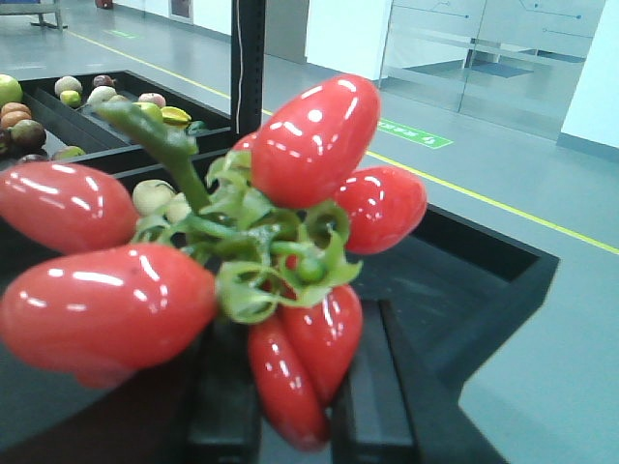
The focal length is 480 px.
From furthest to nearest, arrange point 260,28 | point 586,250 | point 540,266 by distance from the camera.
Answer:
point 586,250 > point 260,28 > point 540,266

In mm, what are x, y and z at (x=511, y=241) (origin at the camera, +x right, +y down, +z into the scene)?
(354, 52, 798)

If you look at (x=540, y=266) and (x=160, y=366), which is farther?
(x=540, y=266)

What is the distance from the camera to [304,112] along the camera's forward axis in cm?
11.0

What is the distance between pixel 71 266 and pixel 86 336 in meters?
0.014

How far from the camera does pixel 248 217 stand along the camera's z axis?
4.15 inches

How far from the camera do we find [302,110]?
11.1 cm

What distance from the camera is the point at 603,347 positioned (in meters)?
1.767

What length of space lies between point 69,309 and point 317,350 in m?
0.046

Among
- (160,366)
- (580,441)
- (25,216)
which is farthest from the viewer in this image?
(580,441)

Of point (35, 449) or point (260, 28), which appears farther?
point (260, 28)

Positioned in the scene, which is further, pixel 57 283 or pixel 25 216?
pixel 25 216

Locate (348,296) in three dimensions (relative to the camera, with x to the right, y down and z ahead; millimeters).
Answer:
(10, 18, 99)

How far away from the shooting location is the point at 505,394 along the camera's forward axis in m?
1.540

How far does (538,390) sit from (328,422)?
175.1cm

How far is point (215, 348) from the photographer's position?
0.314ft

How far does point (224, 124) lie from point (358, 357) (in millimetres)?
1237

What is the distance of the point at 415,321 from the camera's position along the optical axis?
0.706 m

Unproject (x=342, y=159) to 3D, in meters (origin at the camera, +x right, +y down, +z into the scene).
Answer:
(0.010, -0.012, 0.109)

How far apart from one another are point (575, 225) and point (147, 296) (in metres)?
2.959

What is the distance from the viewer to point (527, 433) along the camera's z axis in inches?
55.81

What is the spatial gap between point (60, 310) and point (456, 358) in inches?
21.43

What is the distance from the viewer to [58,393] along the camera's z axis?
21.19 inches
